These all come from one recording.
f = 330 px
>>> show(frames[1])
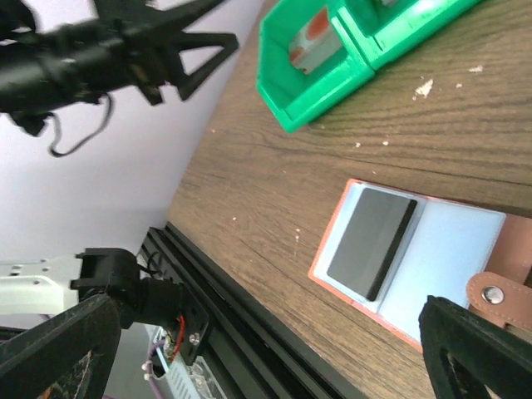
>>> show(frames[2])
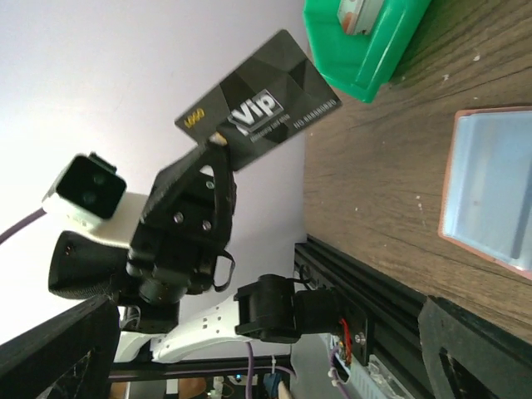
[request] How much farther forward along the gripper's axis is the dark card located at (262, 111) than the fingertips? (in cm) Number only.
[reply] 11.5
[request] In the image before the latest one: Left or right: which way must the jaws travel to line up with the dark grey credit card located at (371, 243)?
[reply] right
